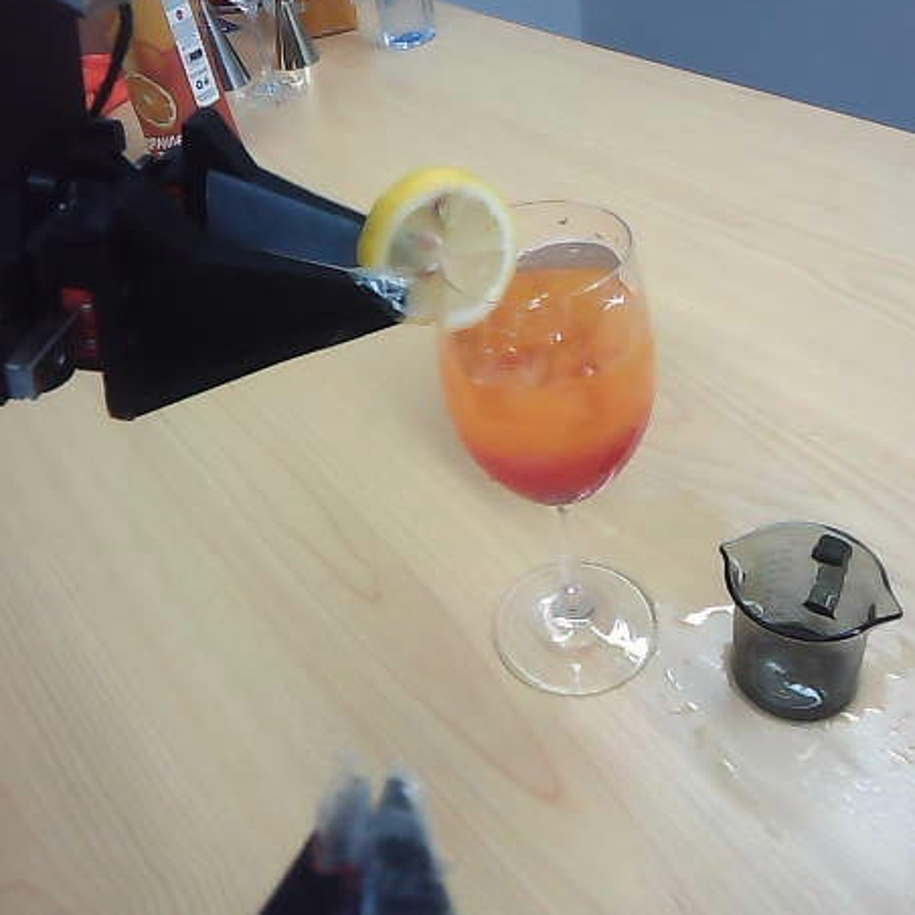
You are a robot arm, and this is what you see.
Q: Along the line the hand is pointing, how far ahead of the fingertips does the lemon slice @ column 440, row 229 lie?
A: about 0.199 meters
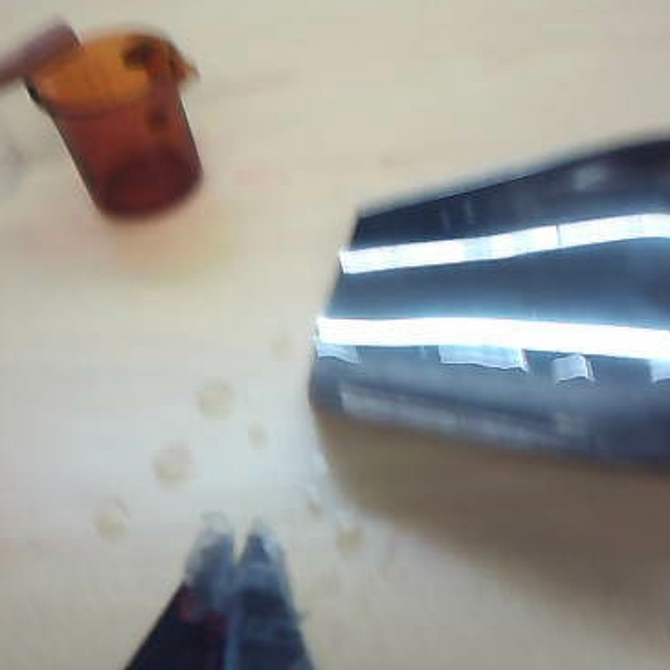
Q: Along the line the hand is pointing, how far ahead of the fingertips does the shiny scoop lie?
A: about 0.143 meters
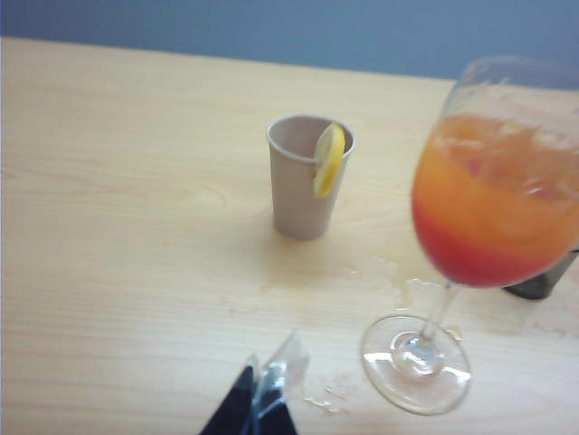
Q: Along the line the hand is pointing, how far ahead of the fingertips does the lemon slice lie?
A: about 0.207 meters
